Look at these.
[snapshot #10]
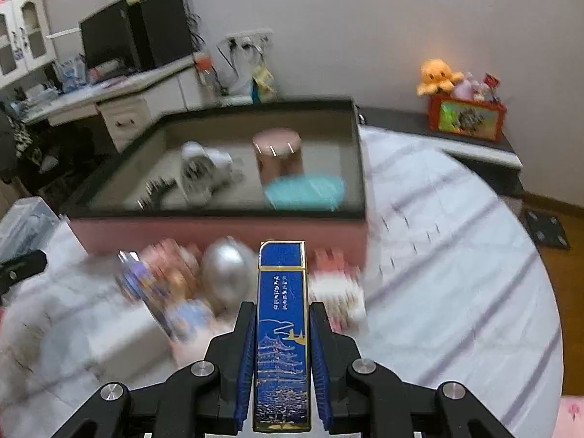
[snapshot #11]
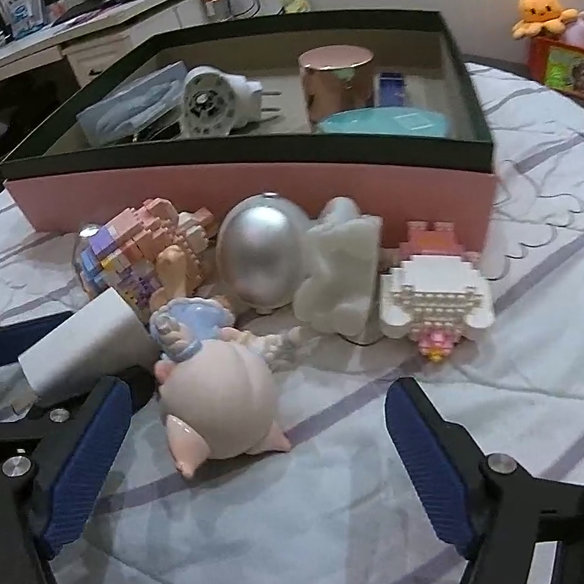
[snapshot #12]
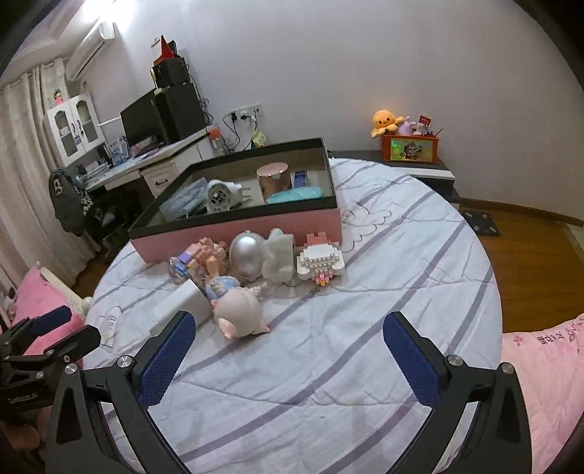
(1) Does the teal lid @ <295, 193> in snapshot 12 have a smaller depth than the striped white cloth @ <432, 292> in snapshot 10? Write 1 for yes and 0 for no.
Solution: 0
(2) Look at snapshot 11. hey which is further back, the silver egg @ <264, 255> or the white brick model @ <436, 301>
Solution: The silver egg
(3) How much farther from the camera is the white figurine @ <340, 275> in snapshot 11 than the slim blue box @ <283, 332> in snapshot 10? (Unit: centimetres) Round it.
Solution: 4 cm
